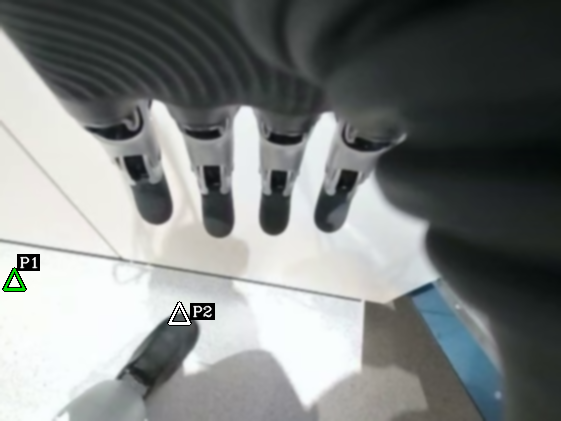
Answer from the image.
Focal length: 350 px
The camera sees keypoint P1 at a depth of 54.0 cm.
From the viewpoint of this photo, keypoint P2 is 55.3 cm away.
